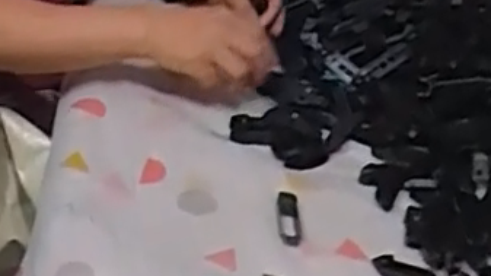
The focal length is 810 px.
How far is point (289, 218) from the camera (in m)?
0.65
